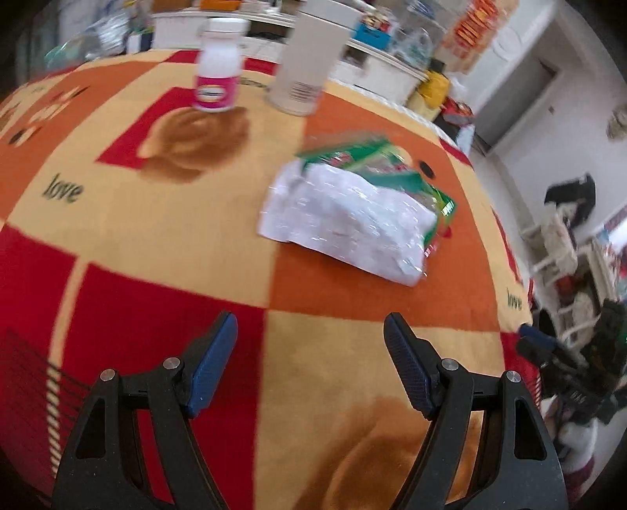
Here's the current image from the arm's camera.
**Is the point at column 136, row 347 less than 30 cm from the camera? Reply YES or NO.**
YES

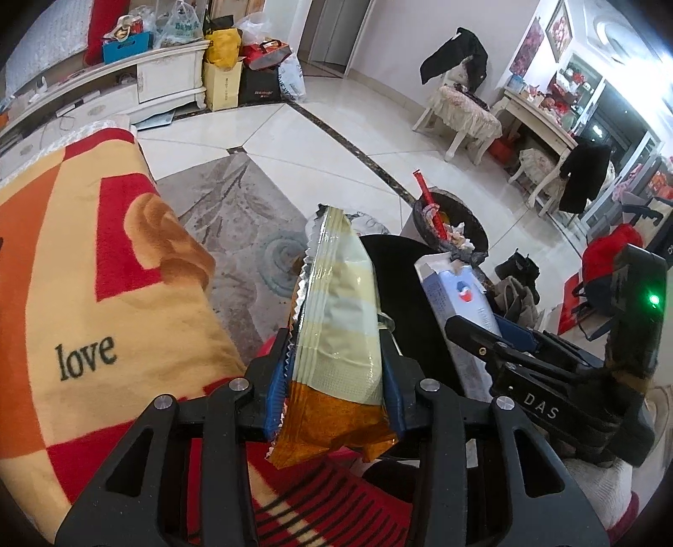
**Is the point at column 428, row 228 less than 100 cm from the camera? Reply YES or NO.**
YES

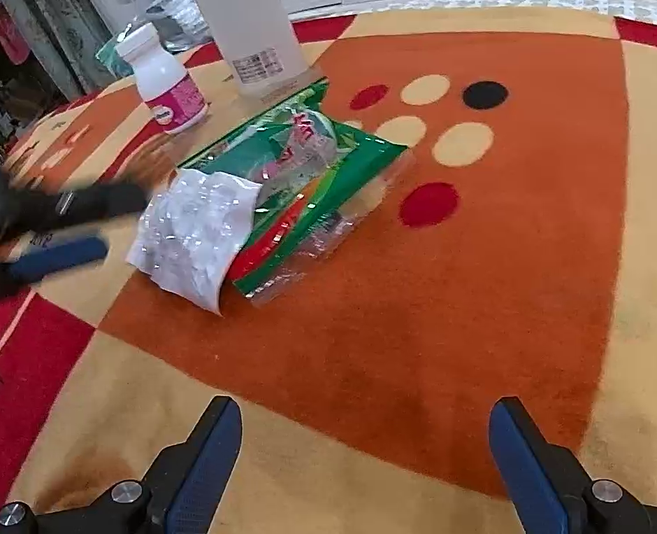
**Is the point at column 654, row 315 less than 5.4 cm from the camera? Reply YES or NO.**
NO

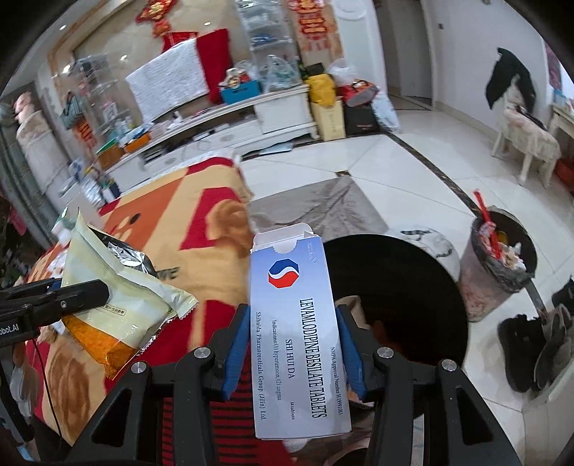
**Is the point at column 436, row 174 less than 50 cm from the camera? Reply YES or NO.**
NO

